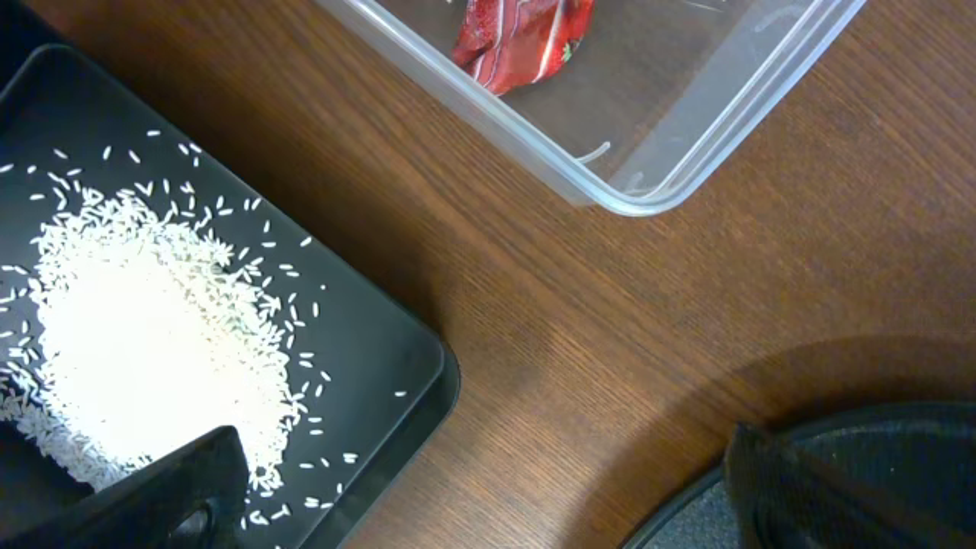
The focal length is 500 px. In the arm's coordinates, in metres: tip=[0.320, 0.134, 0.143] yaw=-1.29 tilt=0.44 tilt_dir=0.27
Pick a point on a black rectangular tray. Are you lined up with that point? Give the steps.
Black rectangular tray: at (69, 112)
Spot straight below the gripper: (486, 337)
Error right in the image ≈ -0.202 m
Error up in the image ≈ 0.109 m
Image right, in the arm's axes = (cos(yaw), sin(yaw)) = (cos(-1.29), sin(-1.29)) = (0.277, -0.961)
Image up, in the arm's axes = (-sin(yaw), cos(yaw)) = (0.961, 0.277)
Move = error right · image right + error up · image up = -0.202 · (0.277, -0.961) + 0.109 · (0.961, 0.277) = (0.049, 0.224) m
Goal = tip + move = (0.320, 0.134) + (0.049, 0.224) = (0.369, 0.358) m
Length of the move = √(0.049² + 0.224²) = 0.229 m
Lined up (within 0.02 m)? 0.229 ≥ 0.02, so no
